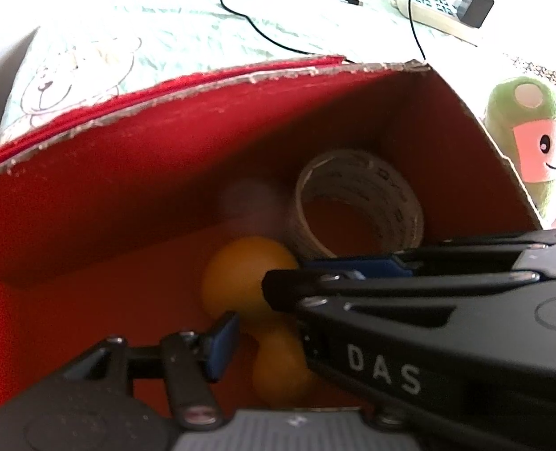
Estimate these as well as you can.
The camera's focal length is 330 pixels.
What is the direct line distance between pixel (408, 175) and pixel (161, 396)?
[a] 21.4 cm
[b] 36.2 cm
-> a
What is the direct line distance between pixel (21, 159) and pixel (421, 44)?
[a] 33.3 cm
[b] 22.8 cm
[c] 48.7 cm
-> c
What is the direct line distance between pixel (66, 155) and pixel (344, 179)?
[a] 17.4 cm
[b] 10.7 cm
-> a
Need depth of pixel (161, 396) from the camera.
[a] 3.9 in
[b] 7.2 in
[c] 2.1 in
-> b
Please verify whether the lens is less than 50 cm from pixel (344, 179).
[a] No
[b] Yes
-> b
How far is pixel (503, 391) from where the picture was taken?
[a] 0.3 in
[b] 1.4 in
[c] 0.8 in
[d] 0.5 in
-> b
